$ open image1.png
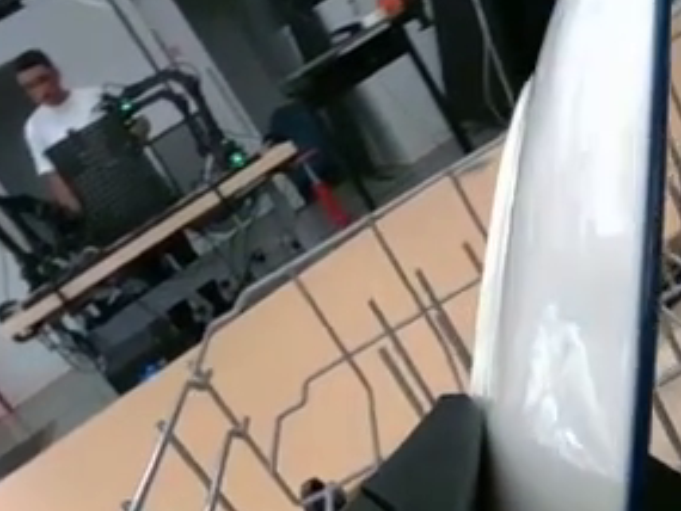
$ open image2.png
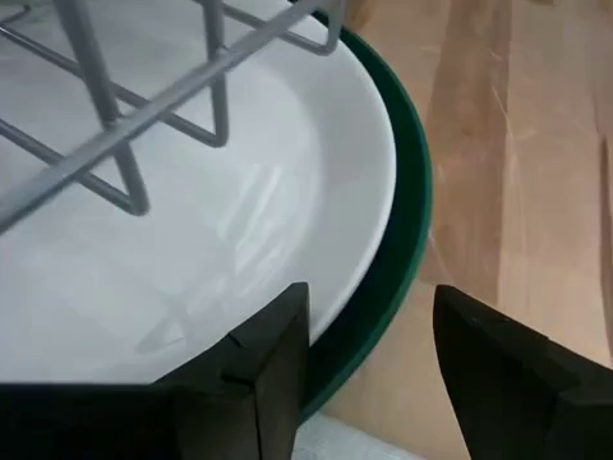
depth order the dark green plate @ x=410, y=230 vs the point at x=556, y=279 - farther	The point at x=556, y=279
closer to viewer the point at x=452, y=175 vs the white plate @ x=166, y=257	The white plate @ x=166, y=257
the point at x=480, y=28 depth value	0.3 m
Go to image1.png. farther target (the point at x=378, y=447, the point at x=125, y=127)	The point at x=125, y=127
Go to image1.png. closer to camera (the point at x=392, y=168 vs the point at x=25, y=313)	The point at x=25, y=313
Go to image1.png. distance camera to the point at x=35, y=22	4.2 m
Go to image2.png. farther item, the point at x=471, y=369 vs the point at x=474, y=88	The point at x=474, y=88
